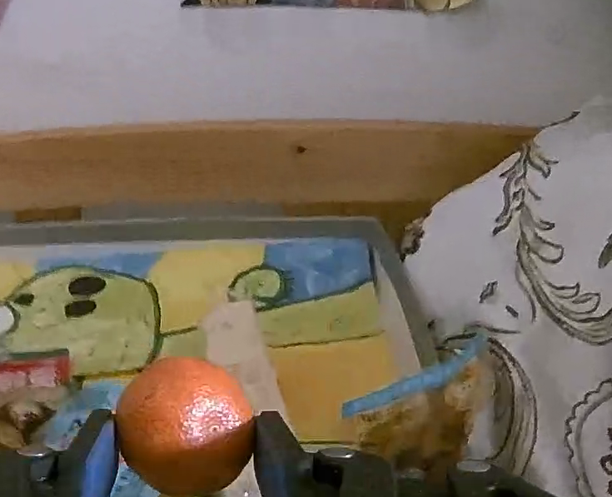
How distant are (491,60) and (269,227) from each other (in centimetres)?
24.2

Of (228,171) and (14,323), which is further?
(228,171)

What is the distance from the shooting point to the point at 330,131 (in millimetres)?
413

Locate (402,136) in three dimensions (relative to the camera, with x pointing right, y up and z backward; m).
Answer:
(0.067, 0.076, -0.419)

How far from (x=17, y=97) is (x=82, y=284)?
0.587 feet

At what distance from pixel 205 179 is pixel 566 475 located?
289mm

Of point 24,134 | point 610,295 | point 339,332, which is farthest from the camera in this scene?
point 24,134

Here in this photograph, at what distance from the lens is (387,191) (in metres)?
0.423

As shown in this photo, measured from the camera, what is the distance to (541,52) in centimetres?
48.5

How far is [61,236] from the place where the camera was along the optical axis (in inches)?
15.60

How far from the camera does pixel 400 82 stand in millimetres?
478

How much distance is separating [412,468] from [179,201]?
0.266 m

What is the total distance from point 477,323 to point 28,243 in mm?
294

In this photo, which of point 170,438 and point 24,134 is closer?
point 170,438

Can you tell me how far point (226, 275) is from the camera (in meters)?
0.382

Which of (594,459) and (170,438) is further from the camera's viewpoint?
(594,459)

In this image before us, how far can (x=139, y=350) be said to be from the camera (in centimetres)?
32.1

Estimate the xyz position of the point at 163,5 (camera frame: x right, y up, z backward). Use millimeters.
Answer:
(-102, 187, -443)

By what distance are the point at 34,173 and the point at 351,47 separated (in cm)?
25.6

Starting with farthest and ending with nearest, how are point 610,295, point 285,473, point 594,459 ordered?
1. point 610,295
2. point 594,459
3. point 285,473

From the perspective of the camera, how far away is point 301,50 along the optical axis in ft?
1.523

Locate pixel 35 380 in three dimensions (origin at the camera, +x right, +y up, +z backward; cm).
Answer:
(-13.3, -6.5, -28.3)

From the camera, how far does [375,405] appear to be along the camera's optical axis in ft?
0.830
